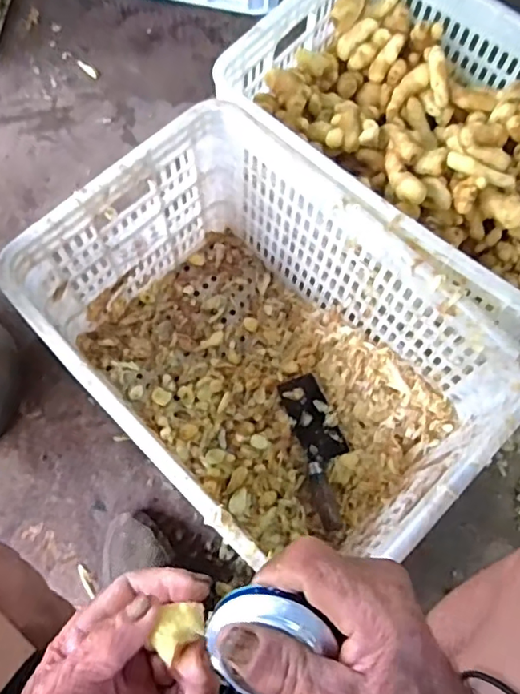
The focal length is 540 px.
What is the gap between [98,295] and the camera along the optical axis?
0.793 meters

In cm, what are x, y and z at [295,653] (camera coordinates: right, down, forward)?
(1.5, 13.3, 23.4)

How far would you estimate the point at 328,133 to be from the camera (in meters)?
0.739

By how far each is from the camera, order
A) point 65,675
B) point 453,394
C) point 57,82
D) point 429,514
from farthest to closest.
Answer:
point 57,82 > point 453,394 > point 429,514 > point 65,675

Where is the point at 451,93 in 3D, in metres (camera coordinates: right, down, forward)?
(0.280, -0.371, 0.808)

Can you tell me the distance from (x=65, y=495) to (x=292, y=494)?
336 mm

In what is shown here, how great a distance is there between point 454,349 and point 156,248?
1.477 ft

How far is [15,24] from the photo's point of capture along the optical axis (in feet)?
3.602

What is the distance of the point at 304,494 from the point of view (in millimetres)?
774

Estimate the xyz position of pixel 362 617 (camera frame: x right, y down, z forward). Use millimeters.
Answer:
(44, 116, 232)

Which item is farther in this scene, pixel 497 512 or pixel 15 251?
pixel 497 512

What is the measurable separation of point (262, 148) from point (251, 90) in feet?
0.512

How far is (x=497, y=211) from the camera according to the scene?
2.345 feet

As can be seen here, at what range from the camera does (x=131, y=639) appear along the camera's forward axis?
0.275 metres

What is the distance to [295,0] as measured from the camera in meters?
0.742

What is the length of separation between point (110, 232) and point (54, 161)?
372 millimetres

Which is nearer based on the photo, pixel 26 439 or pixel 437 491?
pixel 437 491

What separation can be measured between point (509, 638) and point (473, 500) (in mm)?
420

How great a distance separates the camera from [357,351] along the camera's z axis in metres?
0.808

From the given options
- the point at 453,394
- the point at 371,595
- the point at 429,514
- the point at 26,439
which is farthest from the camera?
the point at 26,439

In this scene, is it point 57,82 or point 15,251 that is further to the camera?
point 57,82

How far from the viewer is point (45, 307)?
0.703 m

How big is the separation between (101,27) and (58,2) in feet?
0.364
